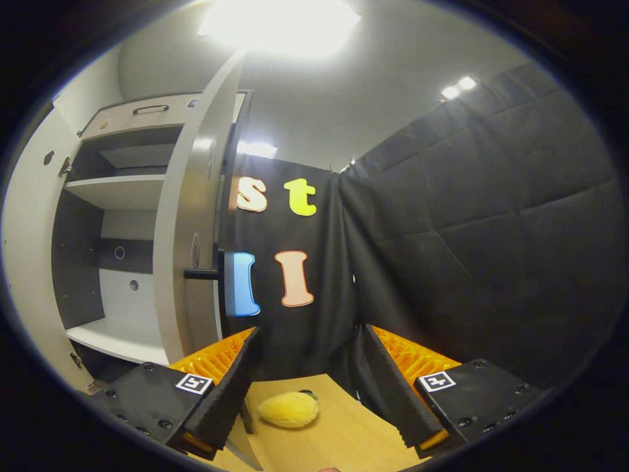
Operator: Distance of point (339, 337) from the lens (m)? Leave out the unit.
Robot: 0.976
Operator: how far away is point (394, 205) from the camera in this shot
Use m. Leave out the unit.
Robot: 0.891
Operator: Point (360, 118) to point (339, 337), how far (m)? Leave out the unit.
Robot: 1.837
